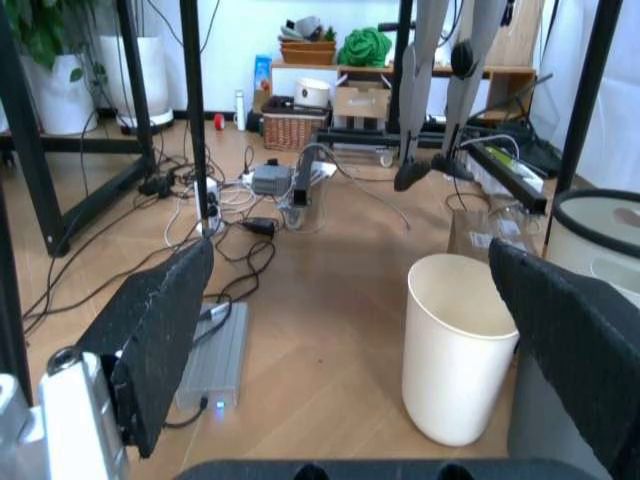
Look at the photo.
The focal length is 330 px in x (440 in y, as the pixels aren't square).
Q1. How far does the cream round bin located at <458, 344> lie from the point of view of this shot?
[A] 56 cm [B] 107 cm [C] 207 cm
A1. [A]

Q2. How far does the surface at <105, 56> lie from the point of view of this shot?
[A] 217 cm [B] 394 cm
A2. [A]

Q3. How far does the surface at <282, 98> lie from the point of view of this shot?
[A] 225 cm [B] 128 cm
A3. [A]

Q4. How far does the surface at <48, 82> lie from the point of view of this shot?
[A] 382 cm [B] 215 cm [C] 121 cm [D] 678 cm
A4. [B]

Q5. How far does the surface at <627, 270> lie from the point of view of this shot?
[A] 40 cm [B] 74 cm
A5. [A]

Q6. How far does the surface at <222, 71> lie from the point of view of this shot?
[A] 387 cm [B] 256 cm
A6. [B]

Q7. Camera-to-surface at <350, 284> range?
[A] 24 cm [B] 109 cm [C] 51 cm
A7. [B]

